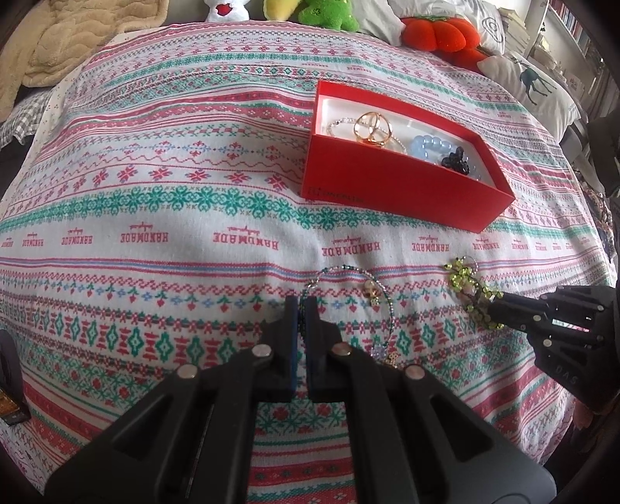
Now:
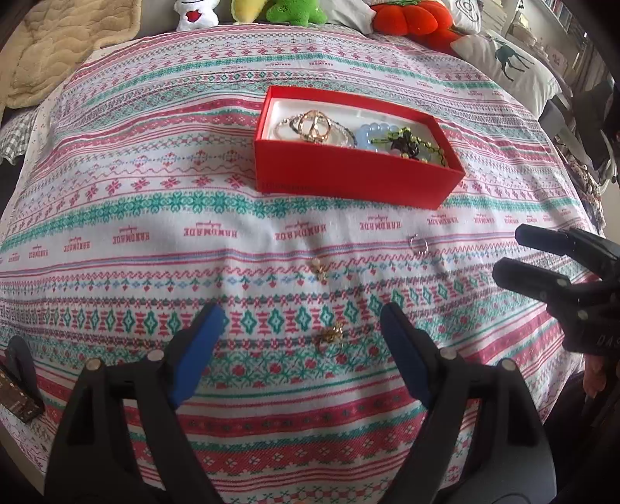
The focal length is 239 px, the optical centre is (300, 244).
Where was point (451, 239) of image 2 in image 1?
[493, 265]
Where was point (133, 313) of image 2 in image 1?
[141, 332]
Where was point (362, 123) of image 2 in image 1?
[415, 134]
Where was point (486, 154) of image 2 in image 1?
[517, 178]
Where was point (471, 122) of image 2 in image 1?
[501, 144]
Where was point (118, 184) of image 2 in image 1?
[133, 171]
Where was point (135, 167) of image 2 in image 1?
[155, 153]
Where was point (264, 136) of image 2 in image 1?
[319, 133]
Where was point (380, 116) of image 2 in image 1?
[430, 129]
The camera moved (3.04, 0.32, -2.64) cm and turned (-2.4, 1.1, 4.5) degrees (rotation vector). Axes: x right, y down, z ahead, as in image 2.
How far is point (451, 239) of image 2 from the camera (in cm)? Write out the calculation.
In image 1: (493, 265)
Lens distortion: too large to triangulate
Estimated depth ≈ 19.3 cm
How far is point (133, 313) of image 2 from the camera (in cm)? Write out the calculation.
In image 1: (141, 332)
Lens distortion: too large to triangulate
Estimated depth ≈ 13.1 cm
